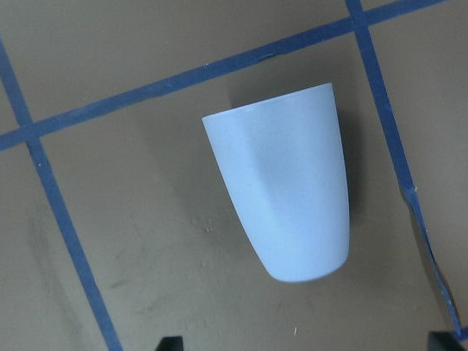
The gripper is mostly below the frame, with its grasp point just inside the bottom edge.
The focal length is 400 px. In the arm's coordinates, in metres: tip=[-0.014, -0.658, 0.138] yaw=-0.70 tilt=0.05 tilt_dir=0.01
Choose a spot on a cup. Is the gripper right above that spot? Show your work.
Cup: pixel (276, 146)
Going straight down, the gripper lands at: (289, 285)
Offset right in the picture ≈ -0.006 m
Offset up in the picture ≈ 0.082 m
Picture right, in the arm's axes = (cos(yaw), sin(yaw)) = (cos(-0.70), sin(-0.70)) = (0.765, -0.644)
Picture up, in the arm's axes = (-sin(yaw), cos(yaw)) = (0.644, 0.765)
Move = offset right * picture right + offset up * picture up = -0.006 * (0.765, -0.644) + 0.082 * (0.644, 0.765) = (0.048, 0.067) m
Goal = tip + move = (-0.014, -0.658) + (0.048, 0.067) = (0.034, -0.591) m
Length of the move = sqrt(0.048^2 + 0.067^2) = 0.082 m
Lined up (within 0.02 m)? 0.082 >= 0.02, so no
